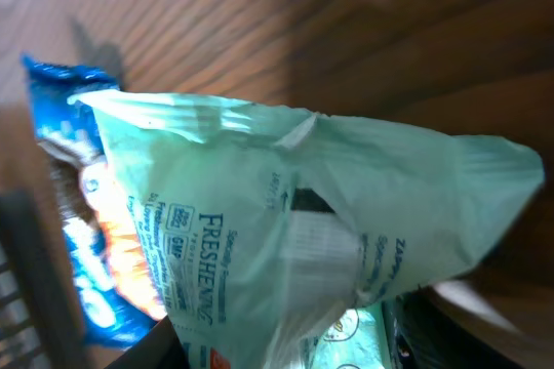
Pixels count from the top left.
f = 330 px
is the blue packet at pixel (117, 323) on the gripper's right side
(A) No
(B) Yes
A
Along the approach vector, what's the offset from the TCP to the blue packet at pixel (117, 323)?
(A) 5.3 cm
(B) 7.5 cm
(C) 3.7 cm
B
